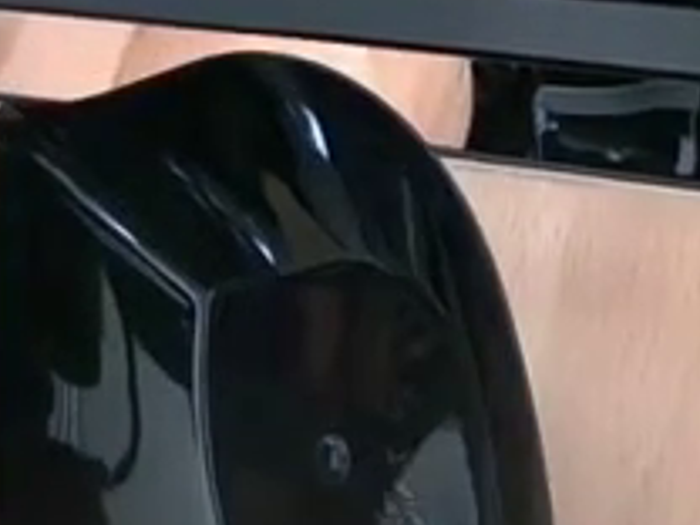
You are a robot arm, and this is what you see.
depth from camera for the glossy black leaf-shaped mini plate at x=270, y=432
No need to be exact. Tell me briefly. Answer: Estimated at 14 cm.
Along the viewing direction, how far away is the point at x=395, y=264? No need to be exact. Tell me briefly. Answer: Approximately 14 cm.
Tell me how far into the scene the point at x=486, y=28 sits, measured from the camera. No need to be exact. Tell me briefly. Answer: It's roughly 14 cm from the lens.
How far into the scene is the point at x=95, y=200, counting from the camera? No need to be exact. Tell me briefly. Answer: 16 cm, roughly.
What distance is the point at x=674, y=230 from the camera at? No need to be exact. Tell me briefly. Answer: Around 16 cm.
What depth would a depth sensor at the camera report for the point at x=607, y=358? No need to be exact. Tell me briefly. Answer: It's about 15 cm away.
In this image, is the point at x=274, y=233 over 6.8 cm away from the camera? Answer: yes
